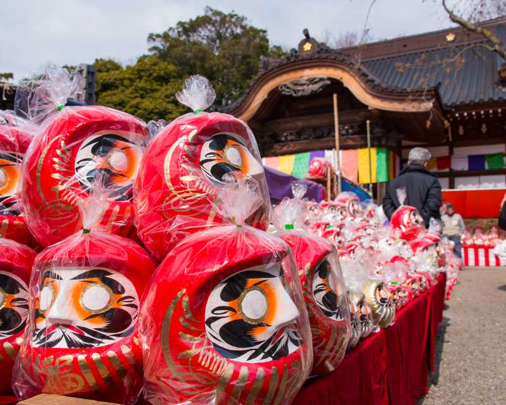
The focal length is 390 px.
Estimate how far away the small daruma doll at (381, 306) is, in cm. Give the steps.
Endpoints: (372, 279), (388, 326)
Physical size: about 26.0 cm
Apparent size = sqrt((388 - 372)^2 + (326 - 279)^2) = 50 px
Depth = focal length * physical size / apparent size = 390 * 26.0 / 50 = 202.8 cm
